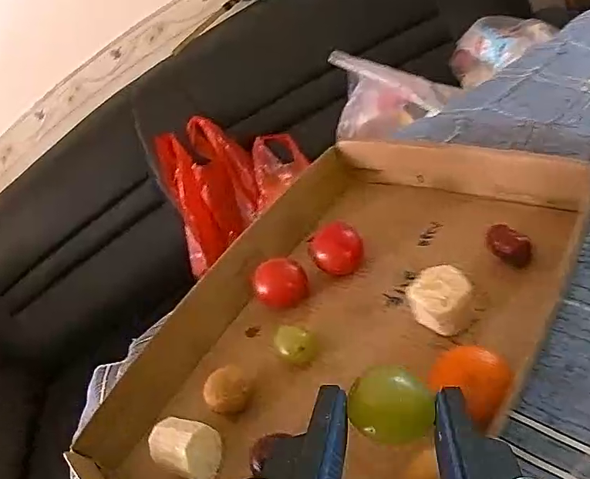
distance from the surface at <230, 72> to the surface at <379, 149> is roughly 0.851m
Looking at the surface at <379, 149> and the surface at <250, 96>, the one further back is the surface at <250, 96>.
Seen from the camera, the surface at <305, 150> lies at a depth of 1.081m.
